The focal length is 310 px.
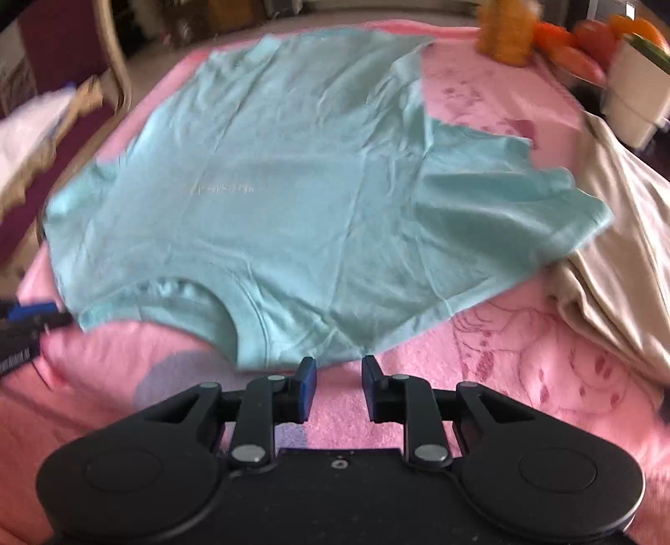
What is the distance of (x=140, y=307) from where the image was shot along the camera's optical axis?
203 millimetres

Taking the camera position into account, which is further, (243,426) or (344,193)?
(344,193)

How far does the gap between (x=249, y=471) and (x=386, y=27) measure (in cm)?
59.2

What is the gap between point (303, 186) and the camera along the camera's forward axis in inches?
9.16

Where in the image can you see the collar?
(201, 310)

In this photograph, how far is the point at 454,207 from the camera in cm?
20.2

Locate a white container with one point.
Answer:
[632, 97]

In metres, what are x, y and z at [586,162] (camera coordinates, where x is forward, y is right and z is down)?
(0.194, 0.217, -0.111)

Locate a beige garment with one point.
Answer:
(620, 260)

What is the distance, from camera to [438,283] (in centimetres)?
18.3

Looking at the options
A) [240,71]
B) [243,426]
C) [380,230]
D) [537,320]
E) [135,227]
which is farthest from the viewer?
[240,71]

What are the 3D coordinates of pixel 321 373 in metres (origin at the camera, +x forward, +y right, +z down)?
(0.168, -0.011, 0.047)

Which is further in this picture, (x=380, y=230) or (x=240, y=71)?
(x=240, y=71)

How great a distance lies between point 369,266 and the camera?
0.637ft

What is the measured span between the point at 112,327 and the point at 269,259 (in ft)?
0.473

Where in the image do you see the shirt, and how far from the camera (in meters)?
[272,189], 0.236 meters

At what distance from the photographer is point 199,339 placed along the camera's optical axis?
187mm

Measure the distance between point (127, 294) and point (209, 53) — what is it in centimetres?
53.2

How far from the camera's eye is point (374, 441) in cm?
14.7

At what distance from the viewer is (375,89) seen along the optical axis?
28.6 cm

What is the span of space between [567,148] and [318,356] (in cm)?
30.6
